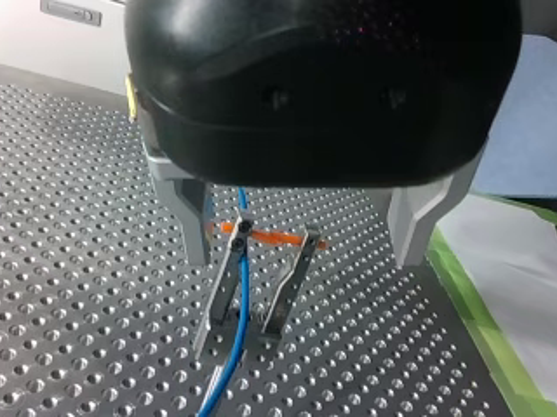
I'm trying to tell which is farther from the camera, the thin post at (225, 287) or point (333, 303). Point (333, 303).
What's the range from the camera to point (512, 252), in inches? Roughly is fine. Roughly 27 in.
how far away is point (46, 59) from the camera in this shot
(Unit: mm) Roughly 745 mm.
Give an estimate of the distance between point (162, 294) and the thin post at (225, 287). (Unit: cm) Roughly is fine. Roughly 21 cm.
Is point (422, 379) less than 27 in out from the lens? Yes.
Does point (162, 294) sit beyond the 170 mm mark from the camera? Yes.
